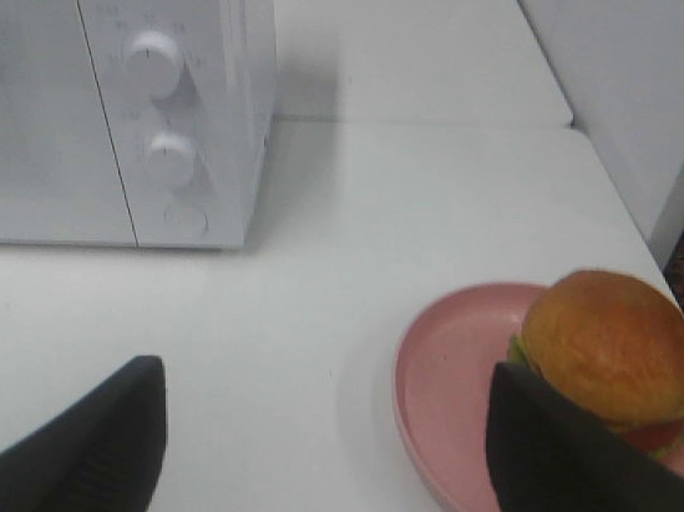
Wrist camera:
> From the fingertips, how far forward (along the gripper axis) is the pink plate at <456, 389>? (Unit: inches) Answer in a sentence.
The pink plate at <456, 389> lies ahead of the gripper tips, along the gripper axis, by 10.5 in.
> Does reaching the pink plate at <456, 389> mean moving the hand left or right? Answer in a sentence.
To grasp the pink plate at <456, 389>, the jaws have to slide right.
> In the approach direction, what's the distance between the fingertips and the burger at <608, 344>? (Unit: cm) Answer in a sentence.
To be level with the burger at <608, 344>, the gripper must still advance 18.0 cm.
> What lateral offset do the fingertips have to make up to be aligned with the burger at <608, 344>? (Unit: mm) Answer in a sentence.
To line the gripper up with the burger at <608, 344>, it needs to move 147 mm right.
